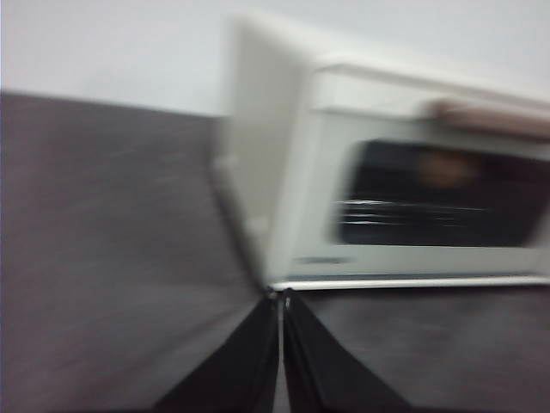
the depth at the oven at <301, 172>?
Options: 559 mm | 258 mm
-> 258 mm
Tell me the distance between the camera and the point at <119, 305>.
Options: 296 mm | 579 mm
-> 296 mm
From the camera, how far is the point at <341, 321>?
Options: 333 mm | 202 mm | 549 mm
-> 333 mm
